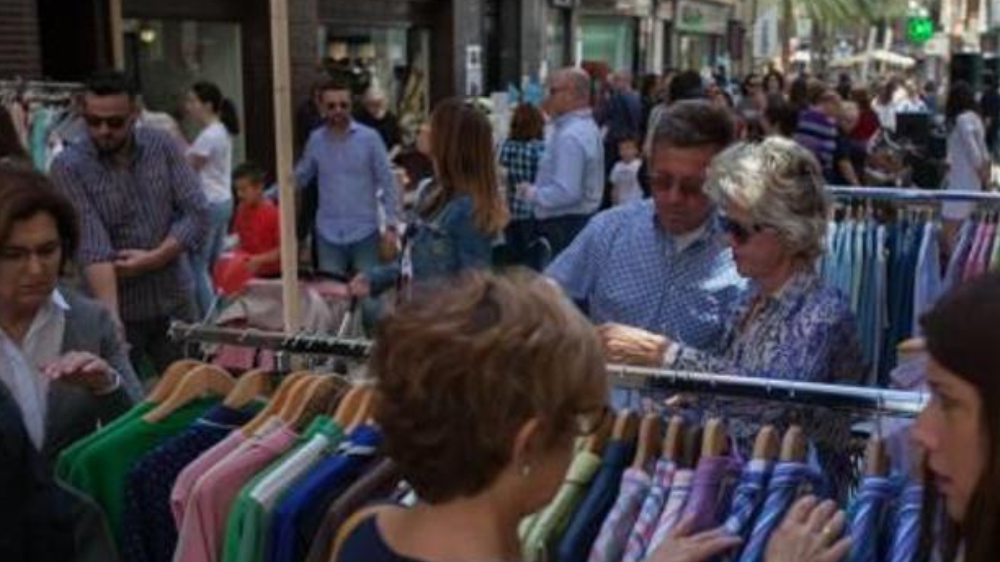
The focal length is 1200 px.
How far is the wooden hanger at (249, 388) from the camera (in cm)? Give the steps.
Edges: (224, 398), (270, 378)
Physical size ≈ 10.8 cm
Size in pixels = √((270 − 224)² + (398 − 378)²) = 50 px
Depth = focal length × physical size ÷ size in pixels = 1200 × 10.8 ÷ 50 = 259.2 cm
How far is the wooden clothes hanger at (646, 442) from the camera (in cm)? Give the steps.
Edges: (652, 414), (643, 470)
Physical size ≈ 10.5 cm
Size in pixels = √((652 − 643)² + (470 − 414)²) = 57 px
Depth = focal length × physical size ÷ size in pixels = 1200 × 10.5 ÷ 57 = 221.1 cm
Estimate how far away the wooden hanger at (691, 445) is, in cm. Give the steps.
Edges: (692, 423), (689, 468)
Physical size ≈ 8.3 cm
Size in pixels = √((692 − 689)² + (468 − 423)²) = 45 px
Depth = focal length × physical size ÷ size in pixels = 1200 × 8.3 ÷ 45 = 221.3 cm
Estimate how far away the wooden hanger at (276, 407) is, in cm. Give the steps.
Edges: (303, 370), (248, 436)
Physical size ≈ 17.9 cm
Size in pixels = √((303 − 248)² + (436 − 370)²) = 86 px
Depth = focal length × physical size ÷ size in pixels = 1200 × 17.9 ÷ 86 = 249.8 cm
